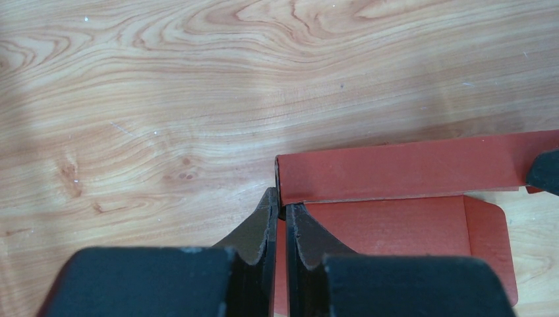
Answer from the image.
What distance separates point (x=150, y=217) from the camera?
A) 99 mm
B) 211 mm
B
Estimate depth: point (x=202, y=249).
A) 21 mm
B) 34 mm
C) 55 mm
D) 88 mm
B
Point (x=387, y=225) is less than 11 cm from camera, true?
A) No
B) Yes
A
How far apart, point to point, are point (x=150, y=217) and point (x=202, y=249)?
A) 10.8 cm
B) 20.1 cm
B
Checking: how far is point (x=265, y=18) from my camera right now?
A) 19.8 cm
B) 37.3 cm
A
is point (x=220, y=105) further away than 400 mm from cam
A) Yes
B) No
B
